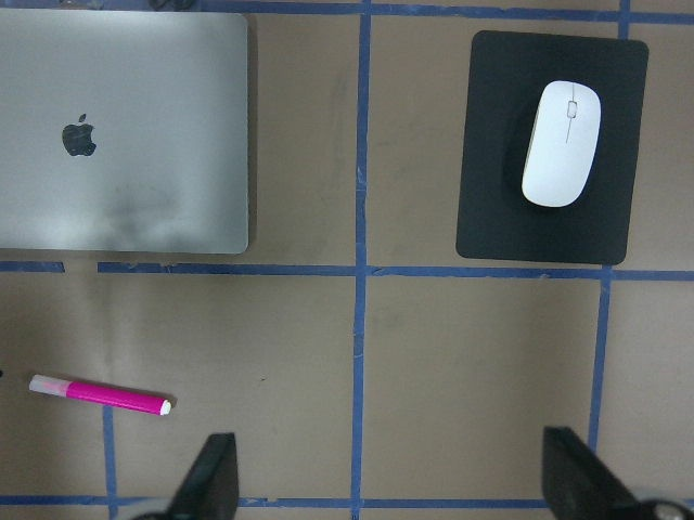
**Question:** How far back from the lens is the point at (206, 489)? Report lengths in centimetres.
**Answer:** That's 11.6cm.

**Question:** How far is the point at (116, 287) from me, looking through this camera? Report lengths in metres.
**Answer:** It's roughly 0.480m from the lens.

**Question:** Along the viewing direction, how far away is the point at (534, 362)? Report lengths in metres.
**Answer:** I'd estimate 0.496m.

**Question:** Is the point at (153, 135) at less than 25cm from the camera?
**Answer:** Nope

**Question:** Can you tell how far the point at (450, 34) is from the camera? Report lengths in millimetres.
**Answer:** Estimated at 456mm.

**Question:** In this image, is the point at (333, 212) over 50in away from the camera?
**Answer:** Nope

